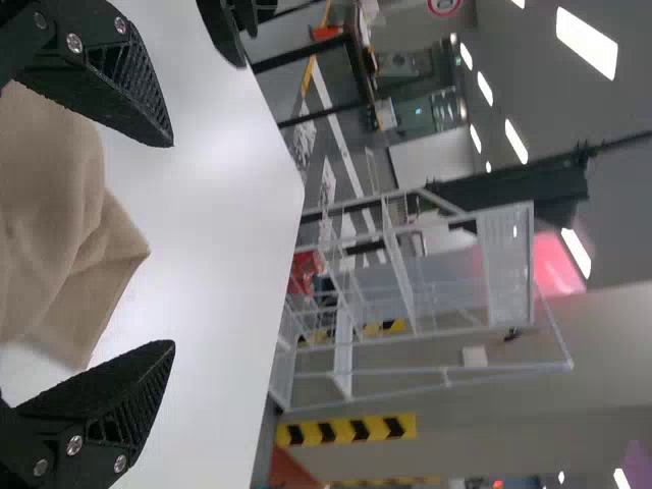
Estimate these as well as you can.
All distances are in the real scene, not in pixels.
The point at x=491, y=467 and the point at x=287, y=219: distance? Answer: 2.23 metres
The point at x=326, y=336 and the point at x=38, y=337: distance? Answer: 2.39 metres
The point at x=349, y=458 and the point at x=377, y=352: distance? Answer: 0.64 metres
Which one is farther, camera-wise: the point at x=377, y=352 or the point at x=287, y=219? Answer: the point at x=377, y=352
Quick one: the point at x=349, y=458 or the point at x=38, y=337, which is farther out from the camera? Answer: the point at x=349, y=458
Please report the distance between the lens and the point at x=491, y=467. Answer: 2.33 metres
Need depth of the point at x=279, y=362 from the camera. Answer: 2.34 metres
